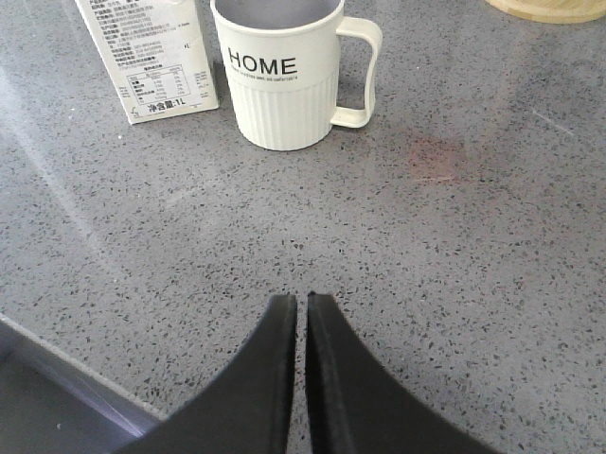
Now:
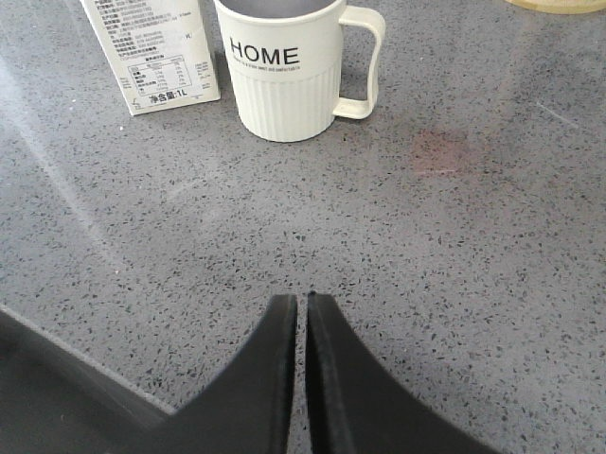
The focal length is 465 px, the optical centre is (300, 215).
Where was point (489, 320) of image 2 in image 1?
[486, 328]
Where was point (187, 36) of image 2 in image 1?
[186, 46]
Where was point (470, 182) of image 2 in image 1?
[466, 190]
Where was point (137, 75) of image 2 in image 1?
[136, 84]
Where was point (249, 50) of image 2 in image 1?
[247, 60]
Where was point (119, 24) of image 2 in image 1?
[119, 34]
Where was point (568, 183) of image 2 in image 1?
[564, 191]
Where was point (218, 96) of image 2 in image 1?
[216, 105]
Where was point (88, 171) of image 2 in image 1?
[87, 180]
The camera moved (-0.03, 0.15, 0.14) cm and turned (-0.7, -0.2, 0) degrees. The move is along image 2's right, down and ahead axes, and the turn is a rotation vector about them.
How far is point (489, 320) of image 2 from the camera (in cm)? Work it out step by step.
In image 1: (486, 328)
Lens distortion: small
Without the rotation = (486, 328) rotated by (0.7, 0.2, 0) degrees = (487, 322)
Shift in x = 487 − 489 = -2 px, too small to triangulate
Estimated depth ≈ 25.0 cm
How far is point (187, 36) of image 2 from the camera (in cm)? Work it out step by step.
In image 1: (186, 46)
Lens distortion: small
Without the rotation = (186, 46) rotated by (0.7, 0.2, 0) degrees = (187, 40)
Shift in y = 40 − 36 = 4 px, too small to triangulate
Estimated depth ≈ 32.0 cm
